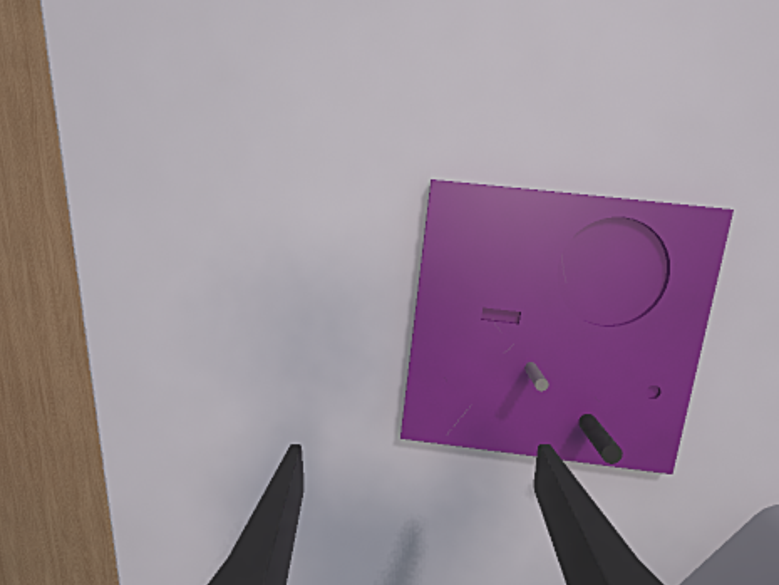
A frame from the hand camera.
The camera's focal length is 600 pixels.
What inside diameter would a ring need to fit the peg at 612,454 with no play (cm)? 0.8
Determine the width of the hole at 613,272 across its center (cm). 4.6
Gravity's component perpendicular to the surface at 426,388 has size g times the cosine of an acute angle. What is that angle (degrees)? 0
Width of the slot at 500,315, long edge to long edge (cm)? 0.5
